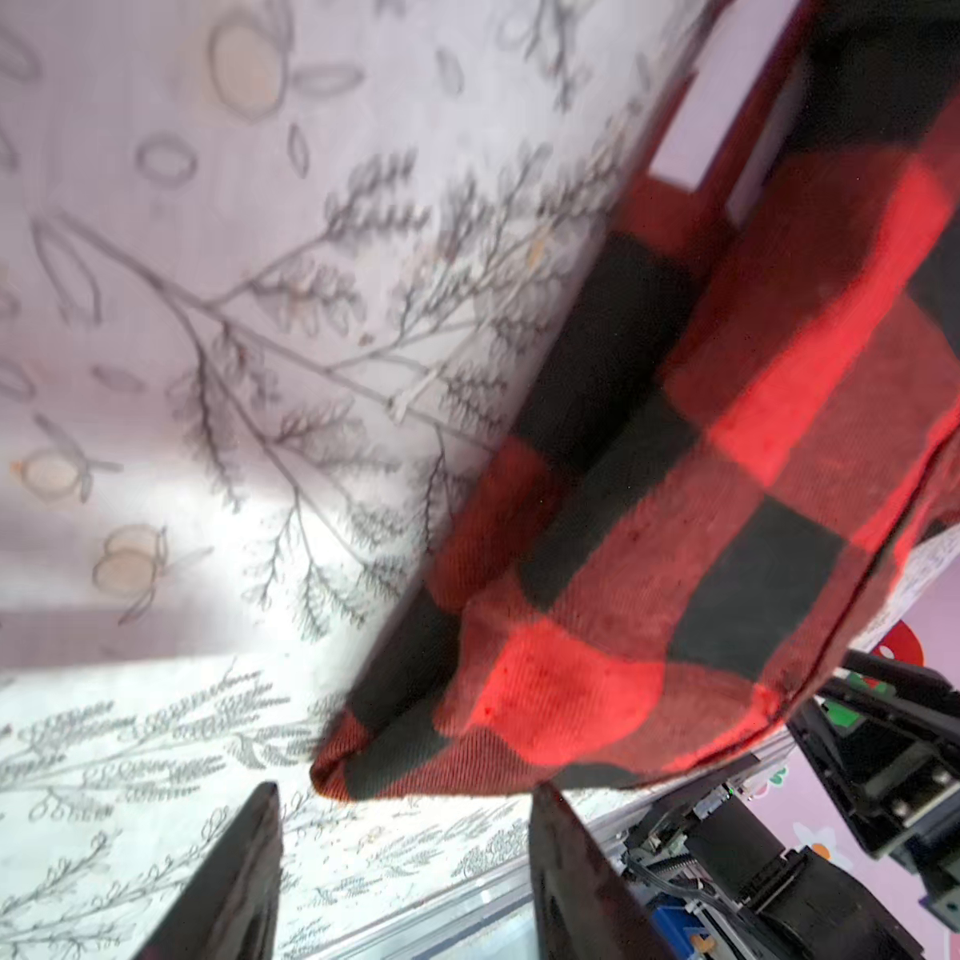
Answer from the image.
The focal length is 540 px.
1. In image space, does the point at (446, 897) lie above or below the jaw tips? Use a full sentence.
The point at (446, 897) appears below the jaw tips in the shot.
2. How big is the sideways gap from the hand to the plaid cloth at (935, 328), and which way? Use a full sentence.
Relative to the jaws, the side-to-side position of the plaid cloth is 96mm to the right.
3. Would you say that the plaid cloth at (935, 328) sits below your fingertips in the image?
No.
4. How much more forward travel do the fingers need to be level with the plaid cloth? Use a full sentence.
Moving straight along its axis, the tool tip reaches the level of the plaid cloth after 37mm.
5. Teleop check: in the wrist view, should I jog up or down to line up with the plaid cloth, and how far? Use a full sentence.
In the wrist view, the vertical jog that puts the tool tip in line with the plaid cloth is 70mm up.
